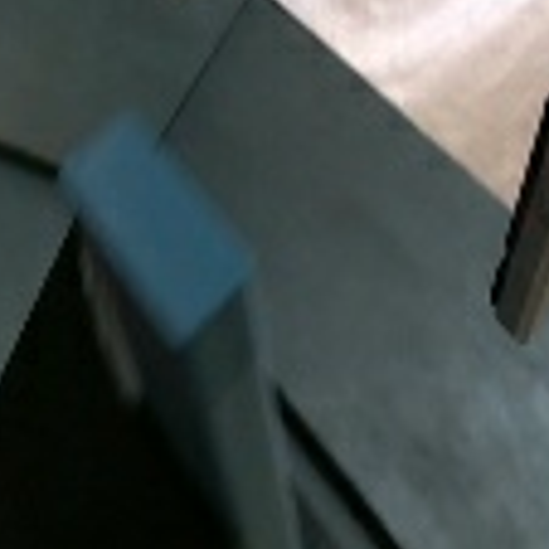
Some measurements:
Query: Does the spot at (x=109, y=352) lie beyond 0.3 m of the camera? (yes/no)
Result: no
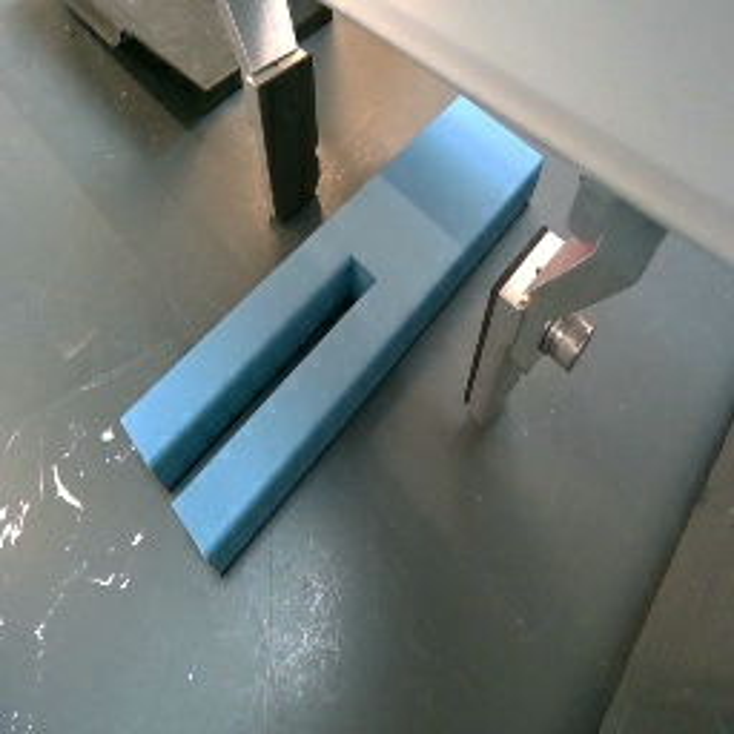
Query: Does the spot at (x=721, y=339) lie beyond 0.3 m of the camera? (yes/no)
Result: no
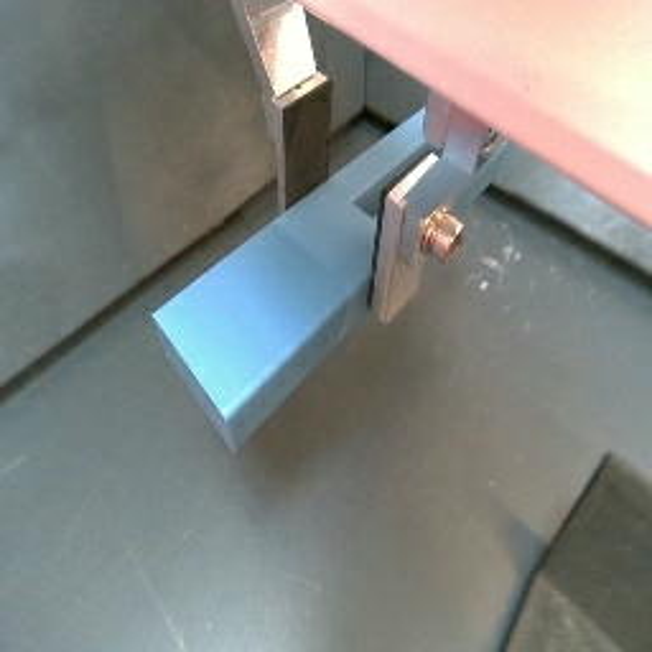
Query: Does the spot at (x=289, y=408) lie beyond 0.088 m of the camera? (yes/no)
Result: yes
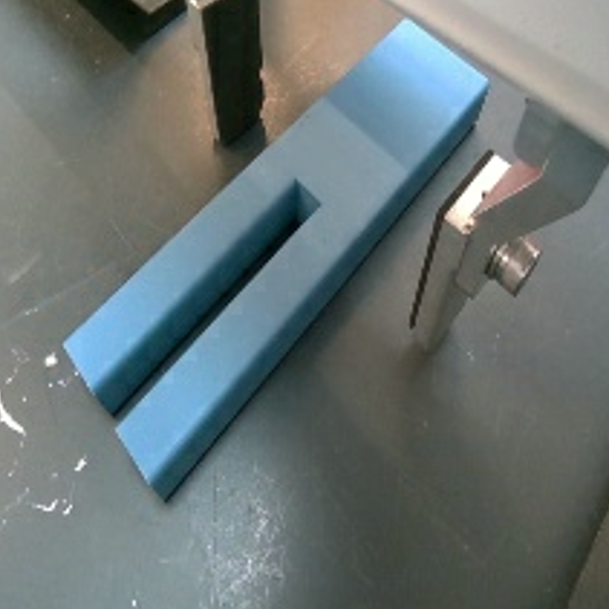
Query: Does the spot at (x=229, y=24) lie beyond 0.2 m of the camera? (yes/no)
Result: no
